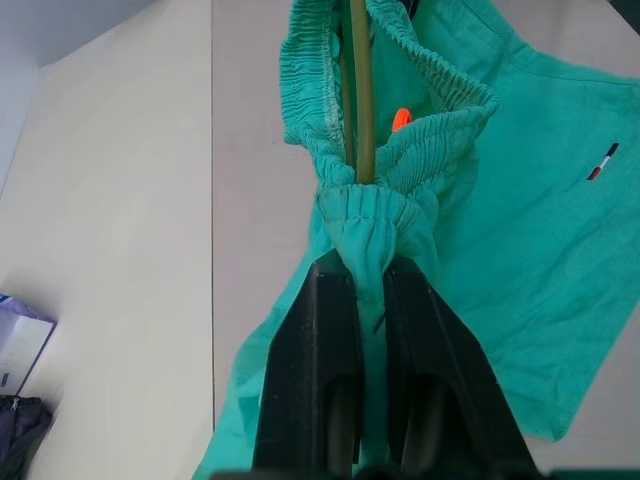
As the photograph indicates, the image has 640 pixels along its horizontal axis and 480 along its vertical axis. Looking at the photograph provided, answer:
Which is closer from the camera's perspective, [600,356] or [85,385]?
[600,356]

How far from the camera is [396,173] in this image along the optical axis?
10.3 centimetres

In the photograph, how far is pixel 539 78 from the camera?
28.0 centimetres

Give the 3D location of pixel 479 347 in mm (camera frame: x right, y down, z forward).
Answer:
(27, 18, 66)

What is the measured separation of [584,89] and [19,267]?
60.9 cm

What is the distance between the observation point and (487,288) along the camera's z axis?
23.8cm

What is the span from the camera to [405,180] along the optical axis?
10.7 cm

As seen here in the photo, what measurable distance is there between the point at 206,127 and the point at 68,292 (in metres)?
0.234

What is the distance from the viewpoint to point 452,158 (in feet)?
0.390

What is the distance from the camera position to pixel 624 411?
19.2 cm

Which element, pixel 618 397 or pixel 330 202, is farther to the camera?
pixel 618 397

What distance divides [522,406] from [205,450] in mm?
209

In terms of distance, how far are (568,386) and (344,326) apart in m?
0.195

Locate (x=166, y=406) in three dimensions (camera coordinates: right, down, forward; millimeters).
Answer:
(-119, 131, 307)

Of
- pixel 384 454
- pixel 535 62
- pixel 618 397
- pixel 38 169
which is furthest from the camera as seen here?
pixel 38 169

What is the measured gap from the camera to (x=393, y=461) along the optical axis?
2.67 inches

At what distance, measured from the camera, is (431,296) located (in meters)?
0.071

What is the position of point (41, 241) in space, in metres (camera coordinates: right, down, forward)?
(-0.343, 0.002, 0.483)

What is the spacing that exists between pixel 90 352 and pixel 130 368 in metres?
0.062

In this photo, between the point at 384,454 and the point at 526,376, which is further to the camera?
the point at 526,376

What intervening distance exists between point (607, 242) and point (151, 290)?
35.5cm

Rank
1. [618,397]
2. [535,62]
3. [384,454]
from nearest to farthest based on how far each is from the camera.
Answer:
[384,454] < [618,397] < [535,62]

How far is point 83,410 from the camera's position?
0.347 metres
